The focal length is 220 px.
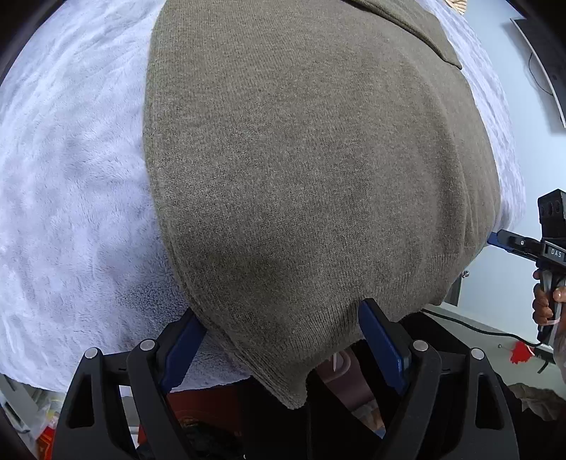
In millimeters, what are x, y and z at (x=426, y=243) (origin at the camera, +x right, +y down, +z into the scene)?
(106, 1, 139)

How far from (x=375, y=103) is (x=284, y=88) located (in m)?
0.064

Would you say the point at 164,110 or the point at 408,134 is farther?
the point at 408,134

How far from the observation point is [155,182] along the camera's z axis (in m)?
0.087

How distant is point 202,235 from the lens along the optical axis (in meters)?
0.095

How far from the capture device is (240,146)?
0.096 meters

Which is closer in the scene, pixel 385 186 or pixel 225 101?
pixel 225 101

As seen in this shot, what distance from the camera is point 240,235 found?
0.100 m

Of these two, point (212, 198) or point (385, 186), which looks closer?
point (212, 198)

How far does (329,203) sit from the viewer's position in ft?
0.366

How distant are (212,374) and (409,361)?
11.0 centimetres

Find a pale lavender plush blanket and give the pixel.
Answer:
(64,198)

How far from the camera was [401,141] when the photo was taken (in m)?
0.125

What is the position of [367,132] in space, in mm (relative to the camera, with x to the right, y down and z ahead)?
(51, -67, 115)

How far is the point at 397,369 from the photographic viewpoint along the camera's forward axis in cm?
6.4

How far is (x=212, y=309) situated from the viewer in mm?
99

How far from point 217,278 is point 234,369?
63 mm

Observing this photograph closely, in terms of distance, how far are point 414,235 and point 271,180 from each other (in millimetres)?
105
